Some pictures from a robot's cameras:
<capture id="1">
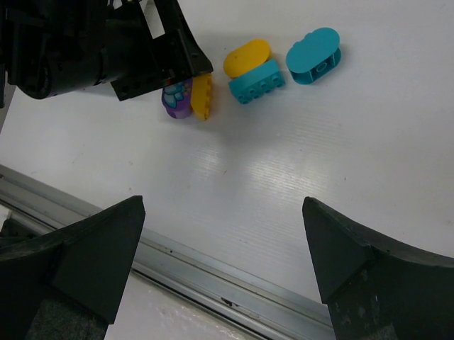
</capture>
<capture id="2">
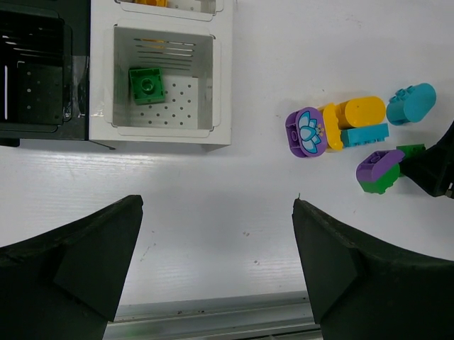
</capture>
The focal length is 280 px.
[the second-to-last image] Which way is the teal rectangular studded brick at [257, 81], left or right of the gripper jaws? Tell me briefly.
Right, as far as I can tell.
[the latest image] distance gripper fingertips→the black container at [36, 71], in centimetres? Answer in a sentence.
The fingertips are 26.2 centimetres from the black container at [36, 71].
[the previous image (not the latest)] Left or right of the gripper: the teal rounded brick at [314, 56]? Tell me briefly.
Easy: right.
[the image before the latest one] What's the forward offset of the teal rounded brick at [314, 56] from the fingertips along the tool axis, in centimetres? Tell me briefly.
Estimated 21.4 centimetres.
